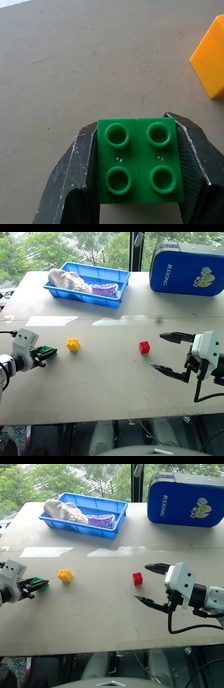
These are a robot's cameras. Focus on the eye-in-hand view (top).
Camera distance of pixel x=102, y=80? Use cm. Roughly 12.7cm.
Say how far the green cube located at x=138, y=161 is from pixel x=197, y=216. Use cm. approx 2.7cm
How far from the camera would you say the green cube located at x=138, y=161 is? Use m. The camera is 0.077m from the green cube located at x=138, y=161.
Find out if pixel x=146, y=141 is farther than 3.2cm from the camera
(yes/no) Yes.
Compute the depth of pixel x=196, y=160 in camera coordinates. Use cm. Somewhere near 6.3cm.
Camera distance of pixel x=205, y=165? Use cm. 6.1cm from the camera.
